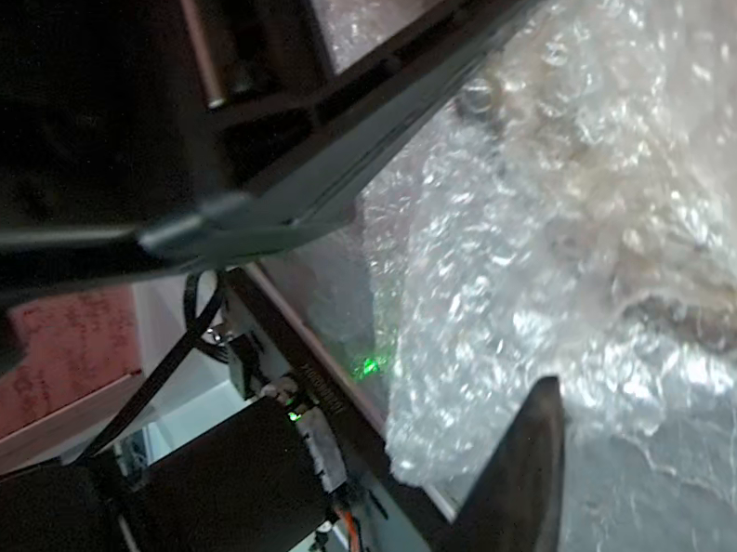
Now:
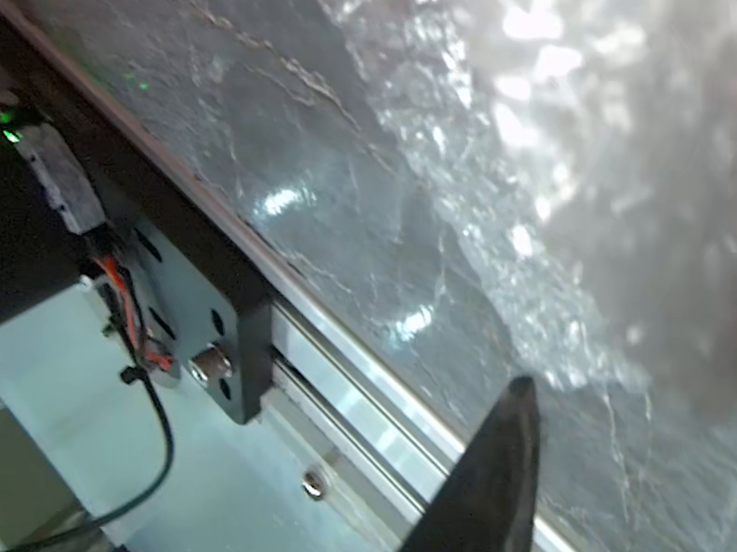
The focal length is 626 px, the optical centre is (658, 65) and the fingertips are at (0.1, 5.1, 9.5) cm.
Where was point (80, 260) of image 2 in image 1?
[327, 510]
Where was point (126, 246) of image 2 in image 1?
[361, 503]
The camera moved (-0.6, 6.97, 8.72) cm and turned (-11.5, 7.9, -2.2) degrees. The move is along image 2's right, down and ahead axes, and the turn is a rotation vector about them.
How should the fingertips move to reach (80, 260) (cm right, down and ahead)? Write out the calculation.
Match in image 1: (327, 510)
Lens distortion: small
Without the rotation = (327, 510) rotated by (11.5, -7.9, 2.2) degrees = (239, 356)
Parallax in x = 239 - 80 = 159 px
Pixels from centre = 239 - 658 = -419 px
Depth = (focal length * move right - pixels from centre * move ahead) / parallax = (626 * (-0.6) - (-419) * 8.72) / 159 = (-375.6 - (-3653.68)) / 159 = 3278.08 / 159 = 20.6 cm
Right of the camera: about -19.1 cm
Down from the camera: about 6.0 cm
Offset = (right, down, depth) - fingertips = (-19.1, 6.0, 20.6) - (0.1, 5.1, 9.5) = (-19.2, 0.9, 11.1) cm
Between the fingers? no
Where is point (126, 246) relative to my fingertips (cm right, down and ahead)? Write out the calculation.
Match in image 1: (361, 503)
Lens distortion: small
Without the rotation = (361, 503) rotated by (11.5, -7.9, 2.2) degrees = (274, 349)
Parallax in x = 274 - 126 = 148 px
Pixels from centre = 274 - 658 = -384 px
Depth = (focal length * move right - pixels from centre * move ahead) / parallax = (626 * (-0.6) - (-384) * 8.72) / 148 = (-375.6 - (-3348.48)) / 148 = 2972.88 / 148 = 20.1 cm
Right of the camera: about -17.1 cm
Down from the camera: about 5.4 cm
Offset = (right, down, depth) - fingertips = (-17.1, 5.4, 20.1) - (0.1, 5.1, 9.5) = (-17.2, 0.3, 10.6) cm
Between the fingers? no
